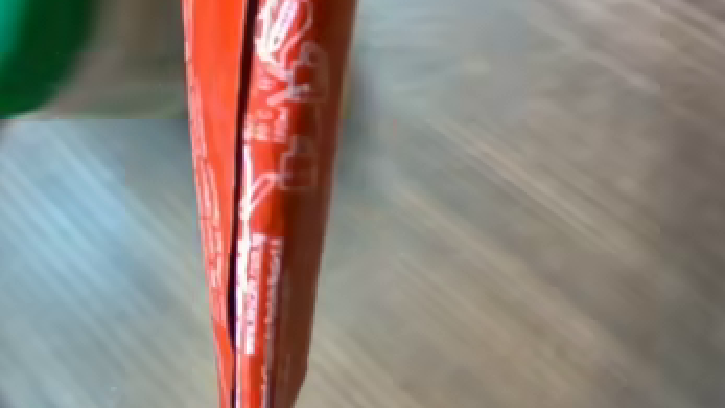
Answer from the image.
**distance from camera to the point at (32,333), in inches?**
Its depth is about 9.6 inches.

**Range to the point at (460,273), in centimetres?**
Depth: 17.4 centimetres.

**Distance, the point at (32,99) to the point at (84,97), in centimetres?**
That's roughly 1.4 centimetres.

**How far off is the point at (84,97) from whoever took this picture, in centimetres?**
It's 14.9 centimetres away.

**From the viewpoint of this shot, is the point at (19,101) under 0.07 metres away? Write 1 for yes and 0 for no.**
0

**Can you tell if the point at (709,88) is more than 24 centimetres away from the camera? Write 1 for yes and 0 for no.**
0

